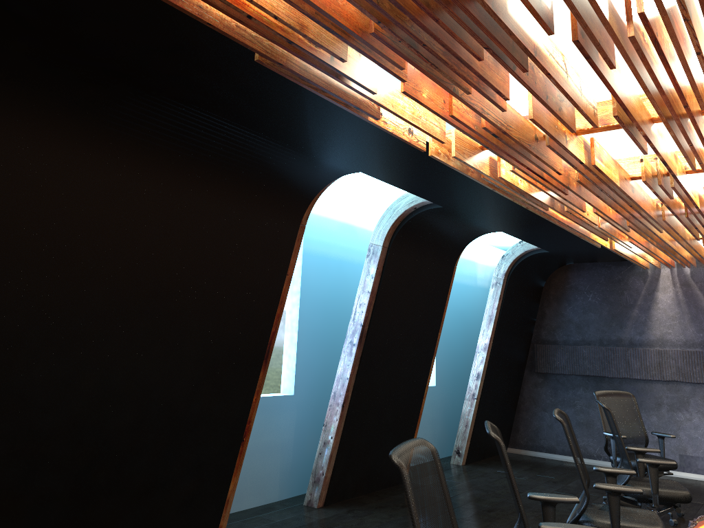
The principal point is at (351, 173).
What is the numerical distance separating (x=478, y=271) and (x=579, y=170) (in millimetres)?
6938

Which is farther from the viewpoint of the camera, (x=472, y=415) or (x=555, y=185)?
(x=472, y=415)

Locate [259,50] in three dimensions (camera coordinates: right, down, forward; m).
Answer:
(-0.43, -0.57, 2.77)

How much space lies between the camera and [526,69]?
9.25 feet

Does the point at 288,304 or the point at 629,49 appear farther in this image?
the point at 288,304

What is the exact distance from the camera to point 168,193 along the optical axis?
4269 millimetres

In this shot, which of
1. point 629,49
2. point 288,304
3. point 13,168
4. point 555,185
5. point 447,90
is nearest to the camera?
point 629,49

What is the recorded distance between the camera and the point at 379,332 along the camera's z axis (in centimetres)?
656

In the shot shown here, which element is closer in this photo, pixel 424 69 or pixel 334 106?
pixel 424 69

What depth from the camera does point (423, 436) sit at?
883 centimetres

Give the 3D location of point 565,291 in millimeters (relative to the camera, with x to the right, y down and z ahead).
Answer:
(3551, 1968, 10030)

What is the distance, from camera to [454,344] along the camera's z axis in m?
9.97

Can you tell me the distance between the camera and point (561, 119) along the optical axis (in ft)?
11.2

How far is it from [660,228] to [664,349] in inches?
140

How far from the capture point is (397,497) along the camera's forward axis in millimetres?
6706

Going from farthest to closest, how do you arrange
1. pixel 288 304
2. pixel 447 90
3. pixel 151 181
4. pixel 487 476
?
pixel 487 476 → pixel 288 304 → pixel 151 181 → pixel 447 90

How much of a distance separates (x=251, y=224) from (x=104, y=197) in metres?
1.31

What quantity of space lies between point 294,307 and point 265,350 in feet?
5.97

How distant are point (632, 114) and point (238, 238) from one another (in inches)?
118

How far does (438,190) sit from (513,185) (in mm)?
892

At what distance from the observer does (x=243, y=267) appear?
4.91m

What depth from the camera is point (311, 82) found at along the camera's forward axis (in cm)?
309

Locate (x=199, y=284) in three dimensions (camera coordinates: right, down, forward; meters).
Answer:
(-1.16, 0.84, 4.59)
